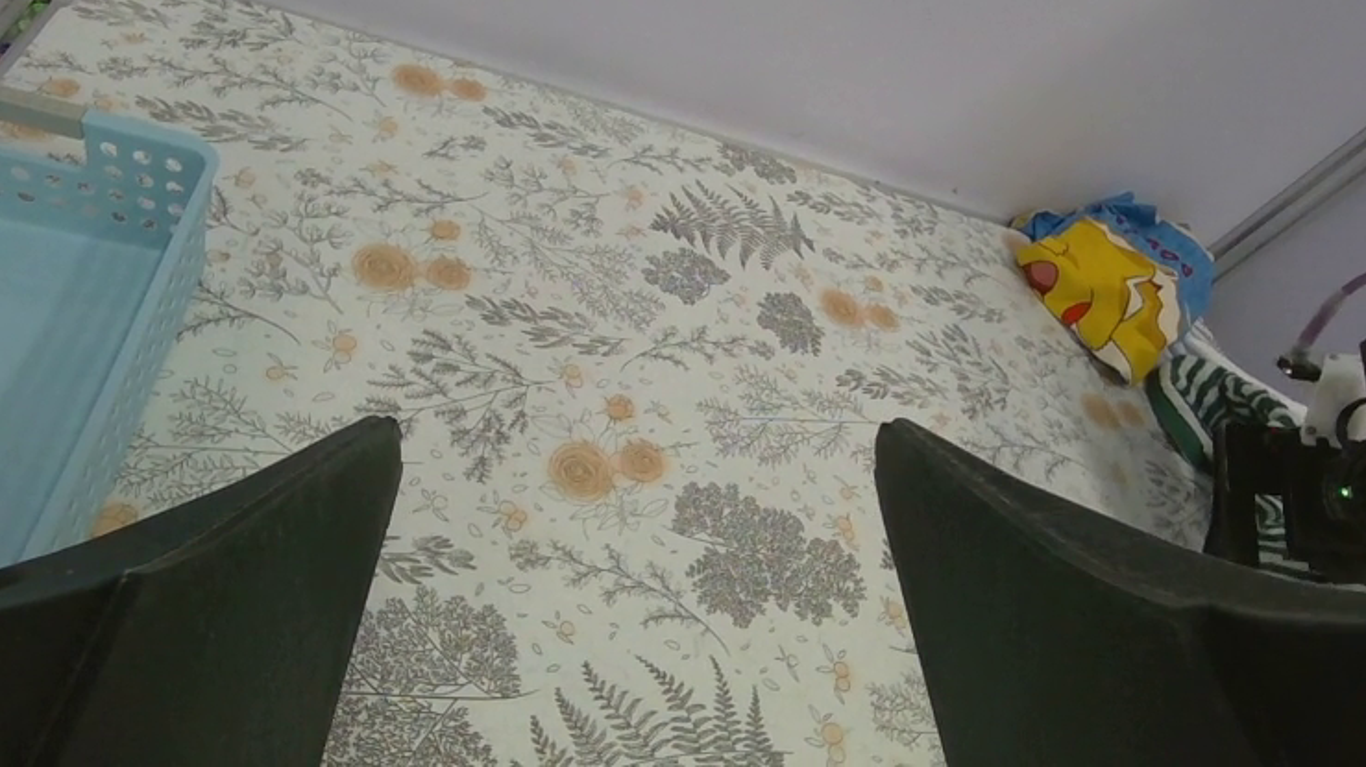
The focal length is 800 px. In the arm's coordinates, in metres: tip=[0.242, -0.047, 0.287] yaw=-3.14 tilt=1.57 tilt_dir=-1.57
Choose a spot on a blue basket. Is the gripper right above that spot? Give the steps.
Blue basket: at (34, 257)
Where the gripper would land: (418, 755)
Gap right in the picture ≈ -0.245 m
Gap up in the picture ≈ 0.219 m
Picture right, in the arm's axes = (cos(yaw), sin(yaw)) = (cos(-3.14), sin(-3.14)) = (-1.000, -0.002)
Picture up, in the arm's axes = (-sin(yaw), cos(yaw)) = (0.002, -1.000)
Move = gap right × picture right + gap up × picture up = -0.245 × (-1.000, -0.002) + 0.219 × (0.002, -1.000) = (0.245, -0.219) m
Target = tip + move = (0.242, -0.047) + (0.245, -0.219) = (0.487, -0.266) m
Length of the move = √(0.245² + (-0.219)²) = 0.329 m
Lined up (within 0.02 m)? 0.329 ≥ 0.02, so no
